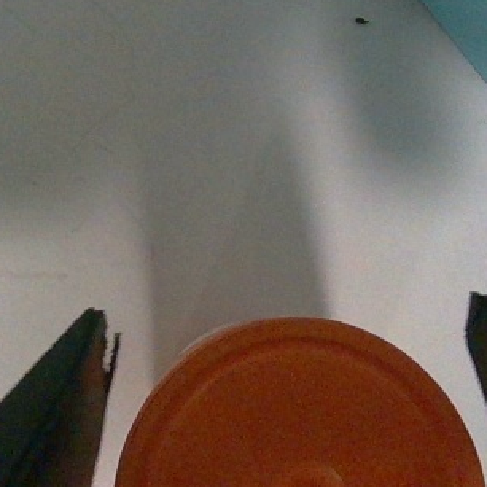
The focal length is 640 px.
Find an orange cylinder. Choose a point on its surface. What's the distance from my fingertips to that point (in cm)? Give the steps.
Where the fingertips would meet: at (258, 317), depth ≈ 10.0 cm
Orange cylinder: at (303, 444), depth ≈ 7.6 cm
Ahead = object depth - fingertip depth = 7.6 - 10.0 = -2.4 cm
Right of the fingertips ≈ 0.3 cm
Down from the fingertips ≈ 1.0 cm
Distance = √(ahead² + right² + down²) = √((-2.4)² + 0.3² + 1.0²) = 2.6 cm
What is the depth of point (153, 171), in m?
0.16
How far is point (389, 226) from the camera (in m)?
0.17
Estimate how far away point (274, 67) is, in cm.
17.3
